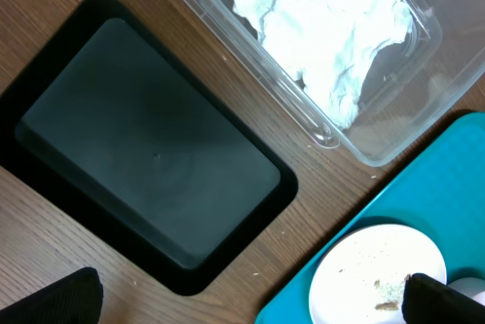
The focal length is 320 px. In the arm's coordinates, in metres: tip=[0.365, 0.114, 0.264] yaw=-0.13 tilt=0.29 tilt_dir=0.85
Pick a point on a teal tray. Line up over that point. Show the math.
Teal tray: pixel (470, 195)
Spot straight below the gripper: (215, 152)
Offset right in the picture ≈ 0.334 m
Offset up in the picture ≈ -0.061 m
Picture right, in the arm's axes = (cos(yaw), sin(yaw)) = (cos(-0.13), sin(-0.13)) = (0.992, -0.130)
Picture up, in the arm's axes = (-sin(yaw), cos(yaw)) = (0.130, 0.992)
Move = offset right × picture right + offset up × picture up = 0.334 × (0.992, -0.130) + (-0.061) × (0.130, 0.992) = (0.323, -0.104) m
Target = tip + move = (0.365, 0.114) + (0.323, -0.104) = (0.688, 0.010) m
Distance to move = √(0.323² + (-0.104)²) = 0.339 m
Lined up to begin with (within 0.02 m)? 0.339 ≥ 0.02, so no
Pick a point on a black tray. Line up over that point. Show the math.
Black tray: pixel (107, 127)
Spot straight below the gripper: (215, 152)
Offset right in the picture ≈ -0.114 m
Offset up in the picture ≈ 0.028 m
Picture right, in the arm's axes = (cos(yaw), sin(yaw)) = (cos(-0.13), sin(-0.13)) = (0.992, -0.130)
Picture up, in the arm's axes = (-sin(yaw), cos(yaw)) = (0.130, 0.992)
Move = offset right × picture right + offset up × picture up = -0.114 × (0.992, -0.130) + 0.028 × (0.130, 0.992) = (-0.109, 0.043) m
Target = tip + move = (0.365, 0.114) + (-0.109, 0.043) = (0.256, 0.157) m
Distance to move = √((-0.109)² + 0.043²) = 0.117 m
Lined up to begin with (within 0.02 m)? 0.117 ≥ 0.02, so no
